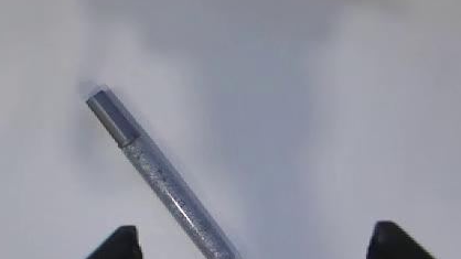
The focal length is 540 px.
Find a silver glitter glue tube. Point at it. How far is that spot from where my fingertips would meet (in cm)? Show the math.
Where the fingertips would meet: pixel (252, 239), depth ≈ 12.1 cm
Silver glitter glue tube: pixel (162, 183), depth ≈ 30.4 cm
Forward = object depth − fingertip depth = 30.4 − 12.1 = 18.3 cm
Right of the fingertips ≈ -5.2 cm
Down from the fingertips ≈ 0.7 cm
Distance = √(forward² + right² + down²) = √(18.3² + (-5.2)² + 0.7²) = 19.0 cm
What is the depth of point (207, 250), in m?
0.311
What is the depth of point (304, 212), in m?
0.329
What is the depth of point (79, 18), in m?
0.300
